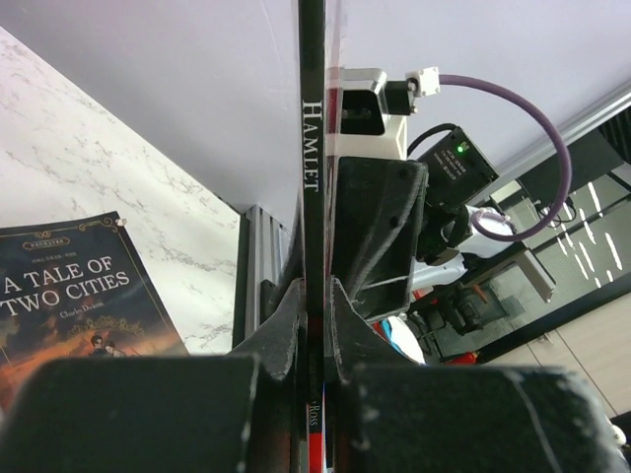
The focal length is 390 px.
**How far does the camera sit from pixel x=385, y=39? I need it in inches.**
24 in

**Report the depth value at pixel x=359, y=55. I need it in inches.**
24 in

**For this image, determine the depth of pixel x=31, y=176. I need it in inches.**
15 in

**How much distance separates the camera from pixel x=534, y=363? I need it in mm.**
3674 mm

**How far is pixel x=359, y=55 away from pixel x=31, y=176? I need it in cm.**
48 cm

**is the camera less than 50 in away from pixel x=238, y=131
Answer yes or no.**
yes

